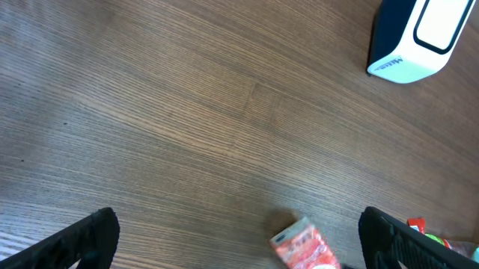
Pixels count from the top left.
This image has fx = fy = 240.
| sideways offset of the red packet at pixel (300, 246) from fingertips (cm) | right by 6.7 |
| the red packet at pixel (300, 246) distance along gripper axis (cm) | 11.7 |
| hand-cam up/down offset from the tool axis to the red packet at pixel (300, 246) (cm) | down by 15.8 |
